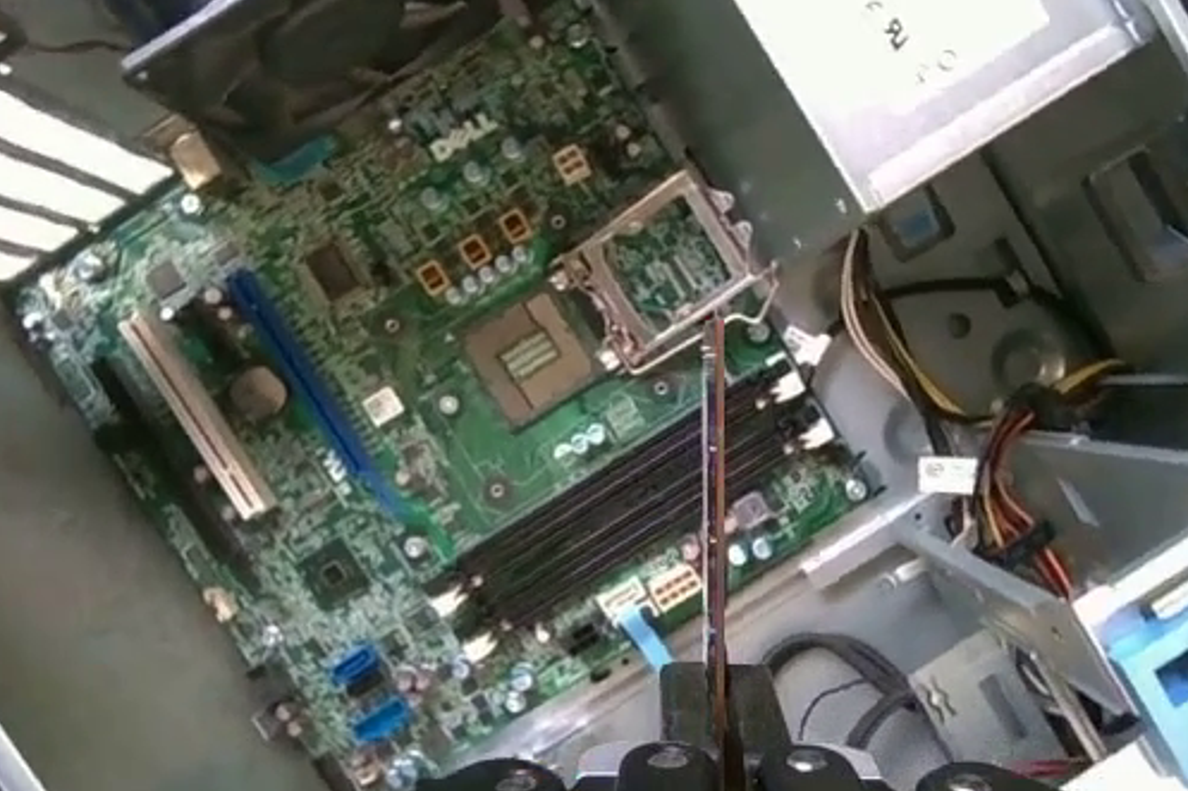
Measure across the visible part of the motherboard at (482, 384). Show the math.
Actual size ≈ 24.9 cm
Edge pixels: (182, 561), (747, 229)
Apparent size = √((747 - 182)² + (561 - 229)²) = 655 px
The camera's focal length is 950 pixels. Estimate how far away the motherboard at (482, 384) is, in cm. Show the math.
Depth = focal length · actual size / apparent size = 950 · 24.9 / 655 = 36.1 cm
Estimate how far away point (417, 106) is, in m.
0.36
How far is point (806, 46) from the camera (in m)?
0.22
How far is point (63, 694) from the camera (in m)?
0.28
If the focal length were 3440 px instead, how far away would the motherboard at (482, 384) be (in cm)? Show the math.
Depth = focal length · actual size / apparent size = 3440 · 24.9 / 655 = 130.8 cm
